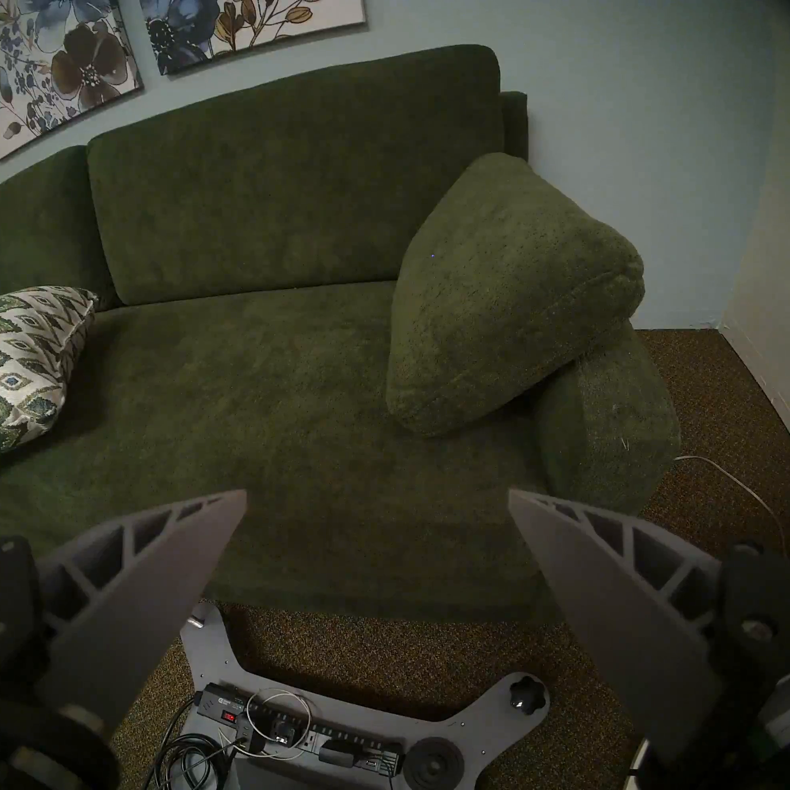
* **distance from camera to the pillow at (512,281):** 0.340m
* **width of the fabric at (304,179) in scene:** 0.440m
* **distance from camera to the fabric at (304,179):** 0.764m
